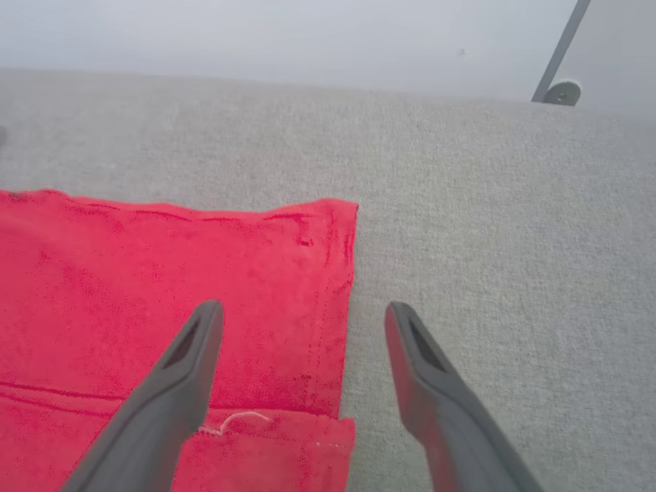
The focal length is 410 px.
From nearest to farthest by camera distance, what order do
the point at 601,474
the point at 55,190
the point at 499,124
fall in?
the point at 601,474
the point at 55,190
the point at 499,124

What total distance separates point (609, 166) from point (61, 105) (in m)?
0.445

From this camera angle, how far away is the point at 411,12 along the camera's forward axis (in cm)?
47.6

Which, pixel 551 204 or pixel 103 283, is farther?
pixel 551 204

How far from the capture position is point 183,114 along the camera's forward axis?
1.084 ft

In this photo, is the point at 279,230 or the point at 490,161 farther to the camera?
the point at 490,161

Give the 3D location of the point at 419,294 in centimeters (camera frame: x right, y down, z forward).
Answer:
(5.1, 2.8, 23.8)

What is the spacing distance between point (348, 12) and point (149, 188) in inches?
13.41

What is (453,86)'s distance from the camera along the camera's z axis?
54.5cm

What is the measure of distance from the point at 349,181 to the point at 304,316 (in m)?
0.112

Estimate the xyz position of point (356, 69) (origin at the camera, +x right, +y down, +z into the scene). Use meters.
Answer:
(0.035, -0.227, 0.532)

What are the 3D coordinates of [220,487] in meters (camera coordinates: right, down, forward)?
(-0.045, 0.100, 0.169)

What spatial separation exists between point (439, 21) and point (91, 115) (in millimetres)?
390

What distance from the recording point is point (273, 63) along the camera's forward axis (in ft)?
1.739

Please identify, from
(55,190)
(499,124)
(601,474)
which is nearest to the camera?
(601,474)

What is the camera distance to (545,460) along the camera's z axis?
19.3cm

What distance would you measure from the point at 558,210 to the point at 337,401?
20.2 cm

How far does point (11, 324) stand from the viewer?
207mm

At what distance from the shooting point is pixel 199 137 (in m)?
0.311

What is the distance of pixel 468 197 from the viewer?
0.945ft

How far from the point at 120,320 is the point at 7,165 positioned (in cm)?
17.3

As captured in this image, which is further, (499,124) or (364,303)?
(499,124)

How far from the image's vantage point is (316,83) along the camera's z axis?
547 mm
